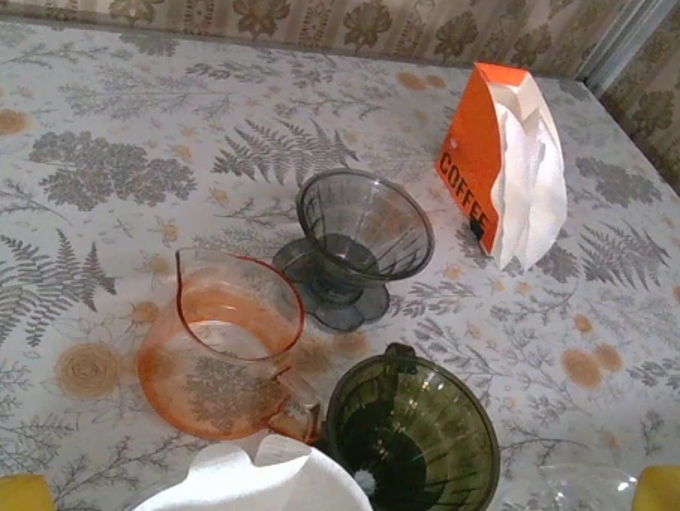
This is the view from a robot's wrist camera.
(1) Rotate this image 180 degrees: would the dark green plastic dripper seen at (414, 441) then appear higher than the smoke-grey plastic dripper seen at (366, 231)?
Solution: yes
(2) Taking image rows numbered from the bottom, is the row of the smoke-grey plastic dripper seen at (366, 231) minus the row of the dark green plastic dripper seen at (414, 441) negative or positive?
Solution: positive
